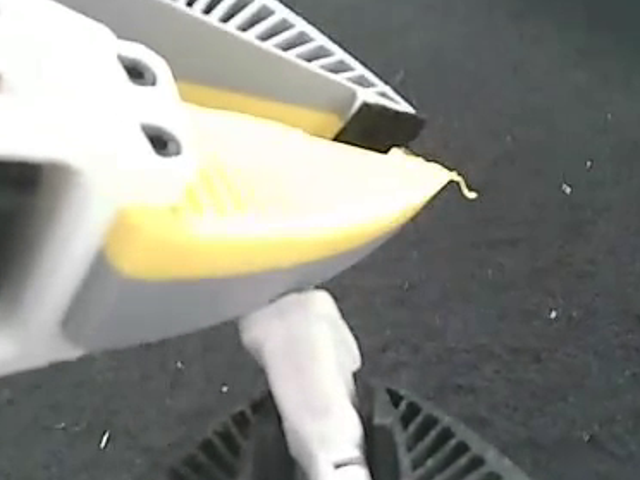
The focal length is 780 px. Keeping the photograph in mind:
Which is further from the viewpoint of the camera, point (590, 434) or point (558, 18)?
point (558, 18)

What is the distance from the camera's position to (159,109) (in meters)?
0.085

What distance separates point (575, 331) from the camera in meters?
0.242

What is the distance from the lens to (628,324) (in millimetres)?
245

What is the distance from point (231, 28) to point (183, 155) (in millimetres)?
46

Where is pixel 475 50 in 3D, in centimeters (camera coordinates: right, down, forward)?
(6.7, -8.1, 33.5)

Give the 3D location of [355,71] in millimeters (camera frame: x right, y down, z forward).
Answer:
(6, -30, 139)

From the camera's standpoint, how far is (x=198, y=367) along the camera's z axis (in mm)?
228

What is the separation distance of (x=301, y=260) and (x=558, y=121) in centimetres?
23.6

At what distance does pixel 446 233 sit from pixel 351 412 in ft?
0.516

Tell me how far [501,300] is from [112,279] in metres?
0.184

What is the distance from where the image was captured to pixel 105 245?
0.266 ft

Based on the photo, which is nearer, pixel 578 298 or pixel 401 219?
pixel 401 219

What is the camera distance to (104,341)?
89mm

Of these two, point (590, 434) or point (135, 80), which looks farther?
point (590, 434)

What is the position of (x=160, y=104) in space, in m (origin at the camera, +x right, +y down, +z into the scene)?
(-0.017, -0.014, 0.086)

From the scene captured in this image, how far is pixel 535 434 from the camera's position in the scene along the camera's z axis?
218 millimetres

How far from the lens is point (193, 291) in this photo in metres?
0.090

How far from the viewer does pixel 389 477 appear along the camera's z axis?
109mm

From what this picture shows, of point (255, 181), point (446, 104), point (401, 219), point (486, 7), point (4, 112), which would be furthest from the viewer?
point (486, 7)

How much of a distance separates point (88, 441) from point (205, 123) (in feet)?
0.452

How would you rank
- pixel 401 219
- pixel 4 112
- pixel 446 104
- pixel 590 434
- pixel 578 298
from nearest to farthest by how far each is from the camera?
1. pixel 4 112
2. pixel 401 219
3. pixel 590 434
4. pixel 578 298
5. pixel 446 104

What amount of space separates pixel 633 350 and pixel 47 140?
0.691ft
